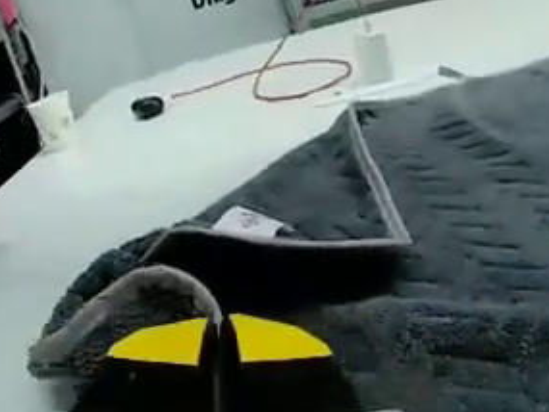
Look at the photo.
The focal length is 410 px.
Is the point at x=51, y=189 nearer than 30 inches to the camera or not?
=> Yep
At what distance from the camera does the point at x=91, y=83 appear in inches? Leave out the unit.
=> 91.1
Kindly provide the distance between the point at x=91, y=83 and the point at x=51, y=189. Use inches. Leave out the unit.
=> 87.0
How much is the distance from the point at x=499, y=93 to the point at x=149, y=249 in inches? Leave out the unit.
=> 12.6
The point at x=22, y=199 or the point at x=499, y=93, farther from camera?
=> point at x=22, y=199
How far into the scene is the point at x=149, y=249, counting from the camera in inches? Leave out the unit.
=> 7.7
